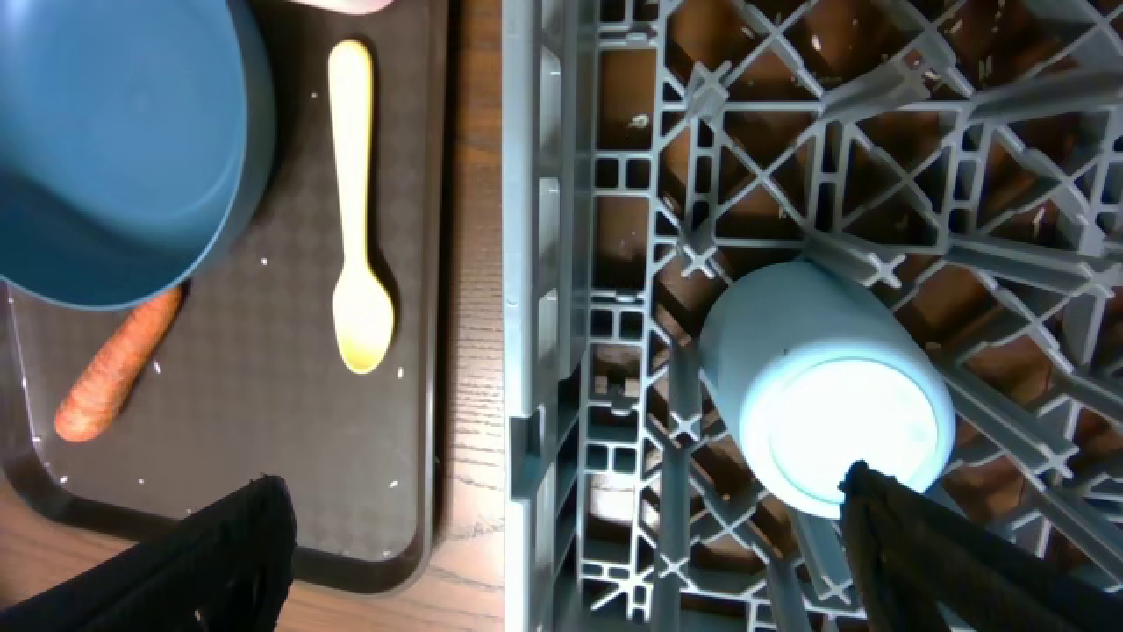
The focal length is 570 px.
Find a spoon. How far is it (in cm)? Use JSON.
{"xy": [360, 301], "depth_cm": 29.0}
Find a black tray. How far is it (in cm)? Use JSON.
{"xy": [248, 406], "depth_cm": 32.7}
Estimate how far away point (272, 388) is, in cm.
32.1
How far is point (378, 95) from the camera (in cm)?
27.1
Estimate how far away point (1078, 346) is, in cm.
22.5
